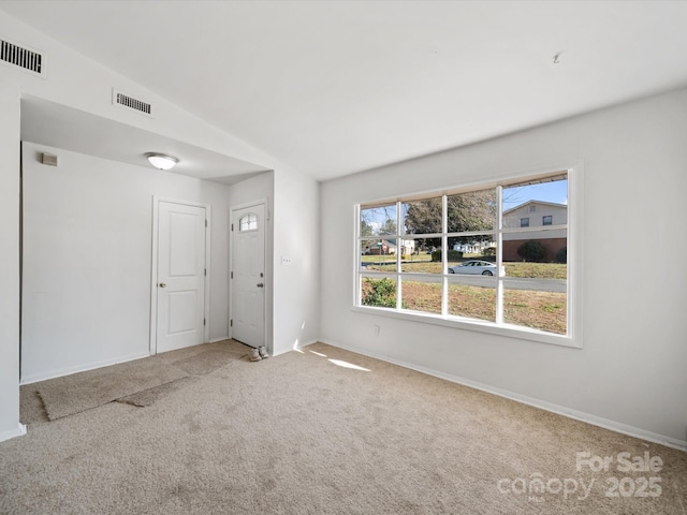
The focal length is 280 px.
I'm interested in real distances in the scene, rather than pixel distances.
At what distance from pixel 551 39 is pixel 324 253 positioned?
3.41m

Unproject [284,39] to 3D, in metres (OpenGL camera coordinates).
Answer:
(-0.42, 1.58, -2.00)

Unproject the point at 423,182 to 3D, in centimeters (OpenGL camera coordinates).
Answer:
(97, 91, -336)

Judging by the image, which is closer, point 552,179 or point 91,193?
point 552,179

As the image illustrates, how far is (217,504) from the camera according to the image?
1498mm

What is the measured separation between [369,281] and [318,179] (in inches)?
71.6

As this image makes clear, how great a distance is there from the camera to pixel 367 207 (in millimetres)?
4062

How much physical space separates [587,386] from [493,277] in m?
1.16

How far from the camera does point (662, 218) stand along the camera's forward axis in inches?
81.0

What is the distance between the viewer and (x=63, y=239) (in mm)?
3141

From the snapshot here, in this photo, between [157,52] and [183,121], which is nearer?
[157,52]

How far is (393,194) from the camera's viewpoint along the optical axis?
3.64m

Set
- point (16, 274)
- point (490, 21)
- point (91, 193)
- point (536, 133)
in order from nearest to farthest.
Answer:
point (490, 21) → point (16, 274) → point (536, 133) → point (91, 193)

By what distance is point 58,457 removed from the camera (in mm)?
1835

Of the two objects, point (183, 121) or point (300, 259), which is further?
point (300, 259)

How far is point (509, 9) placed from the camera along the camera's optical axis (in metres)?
1.58

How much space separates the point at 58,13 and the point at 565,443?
479cm

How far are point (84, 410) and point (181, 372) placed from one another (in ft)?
2.91

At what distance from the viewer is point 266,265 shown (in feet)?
12.8

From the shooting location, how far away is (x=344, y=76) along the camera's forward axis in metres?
2.26

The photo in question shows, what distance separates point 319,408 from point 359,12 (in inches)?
118

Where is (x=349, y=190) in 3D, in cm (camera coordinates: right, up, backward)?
(9, 100, -413)

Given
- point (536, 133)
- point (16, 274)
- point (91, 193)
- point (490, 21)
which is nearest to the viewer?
point (490, 21)
